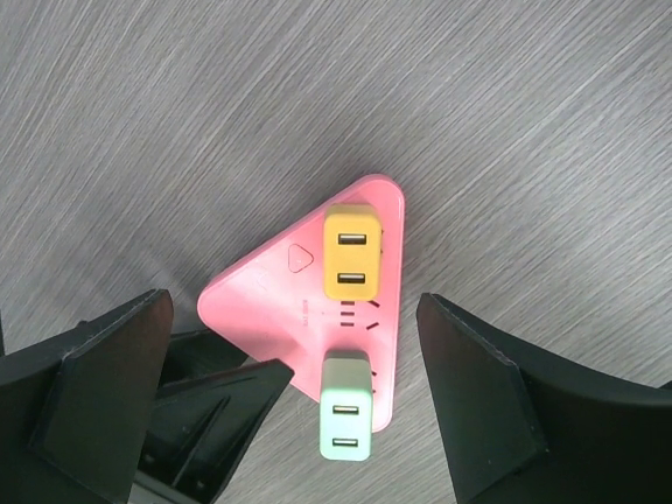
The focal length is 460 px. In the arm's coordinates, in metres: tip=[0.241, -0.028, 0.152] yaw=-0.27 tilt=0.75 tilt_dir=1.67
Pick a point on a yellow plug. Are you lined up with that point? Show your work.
Yellow plug: at (349, 253)
Going straight down, the gripper lands at: (336, 266)
Error right in the picture ≈ 0.006 m
Error up in the picture ≈ 0.006 m
Picture right, in the arm's axes = (cos(yaw), sin(yaw)) = (cos(-0.27), sin(-0.27)) = (0.964, -0.267)
Picture up, in the arm's axes = (-sin(yaw), cos(yaw)) = (0.267, 0.964)
Move = error right · picture right + error up · picture up = 0.006 · (0.964, -0.267) + 0.006 · (0.267, 0.964) = (0.007, 0.004) m
New position = tip + move = (0.241, -0.028) + (0.007, 0.004) = (0.248, -0.024) m
Distance to move = √(0.007² + 0.004²) = 0.008 m
Lined up (within 0.02 m)? 0.008 < 0.02, so yes
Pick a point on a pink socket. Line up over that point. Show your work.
Pink socket: at (264, 302)
Going straight down, the gripper lands at: (336, 266)
Error right in the picture ≈ -0.050 m
Error up in the picture ≈ -0.034 m
Picture right, in the arm's axes = (cos(yaw), sin(yaw)) = (cos(-0.27), sin(-0.27)) = (0.964, -0.267)
Picture up, in the arm's axes = (-sin(yaw), cos(yaw)) = (0.267, 0.964)
Move = error right · picture right + error up · picture up = -0.050 · (0.964, -0.267) + (-0.034) · (0.267, 0.964) = (-0.057, -0.019) m
New position = tip + move = (0.241, -0.028) + (-0.057, -0.019) = (0.184, -0.047) m
Distance to move = √((-0.057)² + (-0.019)²) = 0.060 m
Lined up to begin with (within 0.02 m)? 0.060 ≥ 0.02, so no
